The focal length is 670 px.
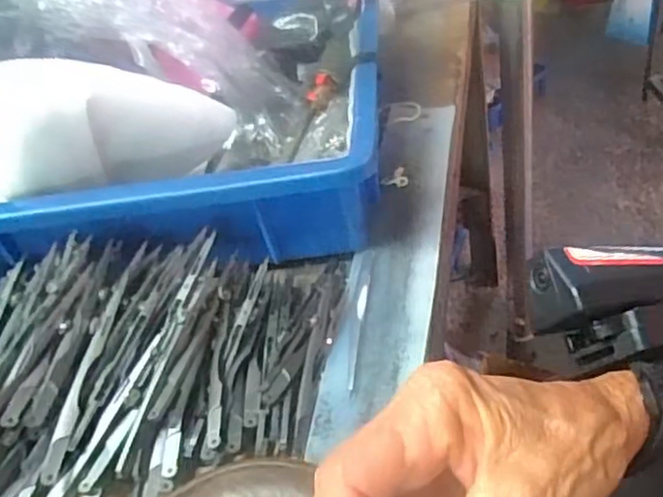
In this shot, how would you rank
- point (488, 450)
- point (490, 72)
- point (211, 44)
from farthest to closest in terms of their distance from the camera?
point (490, 72) > point (211, 44) > point (488, 450)

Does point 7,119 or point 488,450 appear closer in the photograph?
point 488,450

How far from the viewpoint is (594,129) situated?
5.044 ft

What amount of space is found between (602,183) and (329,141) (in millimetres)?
1098

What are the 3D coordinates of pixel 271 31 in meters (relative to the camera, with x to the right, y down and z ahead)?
(-0.045, -0.171, 0.532)

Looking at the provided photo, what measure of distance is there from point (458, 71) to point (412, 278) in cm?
26.6

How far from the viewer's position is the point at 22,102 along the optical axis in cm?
35.4

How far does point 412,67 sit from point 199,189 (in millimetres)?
294

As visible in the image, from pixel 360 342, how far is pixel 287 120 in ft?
0.650

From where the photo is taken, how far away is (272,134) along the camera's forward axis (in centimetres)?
49.0

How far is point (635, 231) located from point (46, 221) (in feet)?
3.829

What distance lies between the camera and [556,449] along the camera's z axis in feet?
0.673

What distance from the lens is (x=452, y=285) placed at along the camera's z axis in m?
1.234

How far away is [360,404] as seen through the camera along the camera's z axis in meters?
0.334

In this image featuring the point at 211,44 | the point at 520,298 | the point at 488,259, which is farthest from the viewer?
the point at 488,259

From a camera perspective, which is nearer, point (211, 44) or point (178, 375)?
point (178, 375)

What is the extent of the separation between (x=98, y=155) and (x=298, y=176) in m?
0.118

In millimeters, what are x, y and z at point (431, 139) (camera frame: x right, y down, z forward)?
(76, -82, 495)

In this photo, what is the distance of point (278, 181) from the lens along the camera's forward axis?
0.365 meters

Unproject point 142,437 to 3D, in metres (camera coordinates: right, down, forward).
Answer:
(-0.082, 0.084, 0.321)

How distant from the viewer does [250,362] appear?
357 millimetres

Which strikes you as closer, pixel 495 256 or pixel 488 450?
pixel 488 450

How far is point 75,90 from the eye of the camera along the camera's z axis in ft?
1.210
